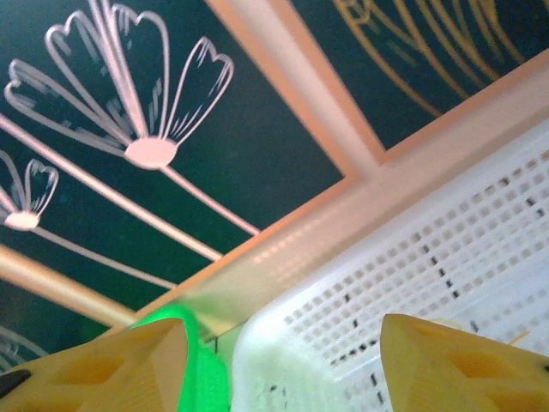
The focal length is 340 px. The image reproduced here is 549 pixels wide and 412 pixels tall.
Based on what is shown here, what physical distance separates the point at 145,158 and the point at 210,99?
0.257 ft

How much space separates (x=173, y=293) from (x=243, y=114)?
0.237 metres

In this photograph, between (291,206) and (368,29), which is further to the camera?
(291,206)

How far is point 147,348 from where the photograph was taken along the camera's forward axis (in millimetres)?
72

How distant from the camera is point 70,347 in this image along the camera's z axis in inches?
17.91

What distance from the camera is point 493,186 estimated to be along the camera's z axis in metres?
0.244

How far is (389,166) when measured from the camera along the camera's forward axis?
31.7cm

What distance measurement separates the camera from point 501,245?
27.1 cm

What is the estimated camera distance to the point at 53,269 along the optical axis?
0.361 meters

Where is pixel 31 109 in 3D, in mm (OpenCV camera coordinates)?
(-184, -76, 254)

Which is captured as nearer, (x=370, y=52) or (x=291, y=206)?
(x=370, y=52)

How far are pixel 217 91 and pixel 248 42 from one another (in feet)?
0.140

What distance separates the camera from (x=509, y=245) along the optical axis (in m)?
0.271

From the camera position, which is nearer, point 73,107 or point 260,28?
point 260,28

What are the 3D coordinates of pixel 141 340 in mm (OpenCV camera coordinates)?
(-30, 30, 77)

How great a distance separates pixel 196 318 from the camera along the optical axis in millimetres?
374

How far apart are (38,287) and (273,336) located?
10.99 inches
